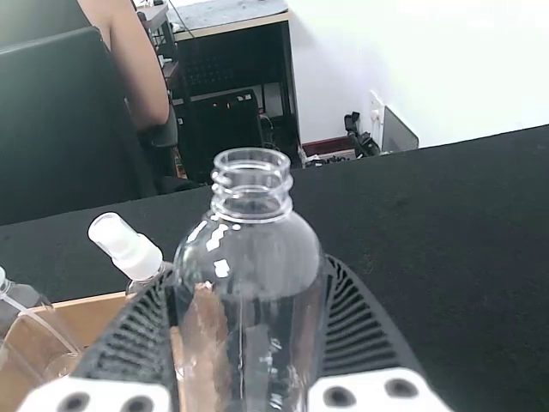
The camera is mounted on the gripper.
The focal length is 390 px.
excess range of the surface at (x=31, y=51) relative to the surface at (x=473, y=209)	204 millimetres.
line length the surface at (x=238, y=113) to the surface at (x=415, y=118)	638 millimetres.
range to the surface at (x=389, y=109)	1202 millimetres.
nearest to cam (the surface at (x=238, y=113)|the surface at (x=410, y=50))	The surface at (x=410, y=50).
